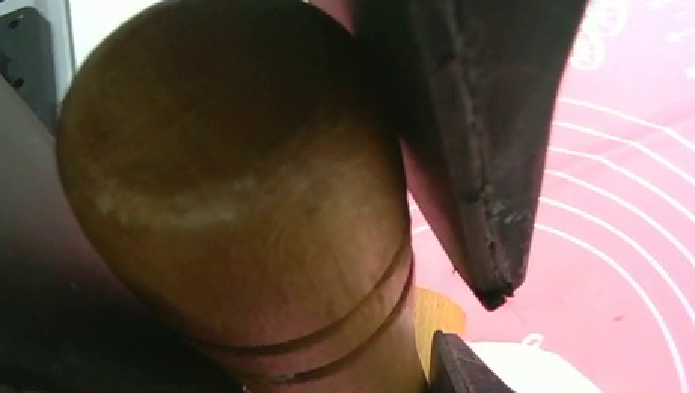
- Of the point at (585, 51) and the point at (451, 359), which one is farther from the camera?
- The point at (585, 51), by depth.
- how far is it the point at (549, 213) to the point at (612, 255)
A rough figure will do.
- Close to 3 centimeters.
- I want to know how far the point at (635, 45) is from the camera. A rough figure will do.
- 29 centimeters.
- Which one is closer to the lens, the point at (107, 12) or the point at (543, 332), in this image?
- The point at (543, 332) is in front.
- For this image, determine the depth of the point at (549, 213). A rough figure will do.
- Close to 27 centimeters.
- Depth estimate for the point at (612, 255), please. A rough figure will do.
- It's 25 centimeters away.
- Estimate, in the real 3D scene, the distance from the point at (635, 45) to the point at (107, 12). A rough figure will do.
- approx 27 centimeters
